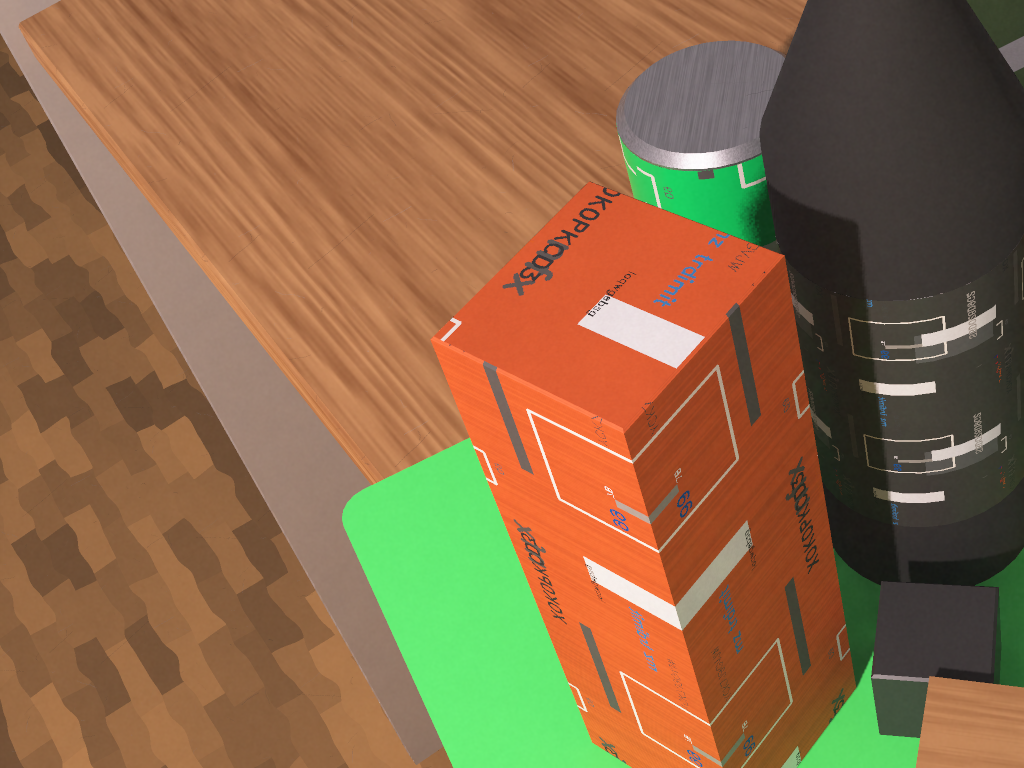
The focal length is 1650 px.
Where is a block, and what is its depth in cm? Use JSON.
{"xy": [930, 646], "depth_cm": 52.9}
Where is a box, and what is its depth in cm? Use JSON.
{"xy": [660, 481], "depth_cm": 41.3}
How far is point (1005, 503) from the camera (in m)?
0.560
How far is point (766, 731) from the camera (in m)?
0.522
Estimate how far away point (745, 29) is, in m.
0.831
